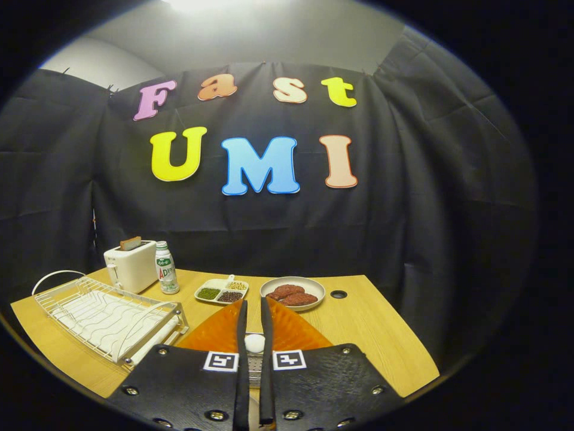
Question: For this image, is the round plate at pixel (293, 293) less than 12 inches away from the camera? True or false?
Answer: false

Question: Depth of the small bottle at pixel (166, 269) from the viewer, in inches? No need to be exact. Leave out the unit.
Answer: 19

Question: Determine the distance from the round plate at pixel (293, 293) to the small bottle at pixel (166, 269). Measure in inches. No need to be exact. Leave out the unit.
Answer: 16

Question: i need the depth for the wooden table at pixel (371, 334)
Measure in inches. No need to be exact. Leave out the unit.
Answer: 14

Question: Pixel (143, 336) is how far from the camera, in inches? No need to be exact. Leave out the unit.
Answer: 8

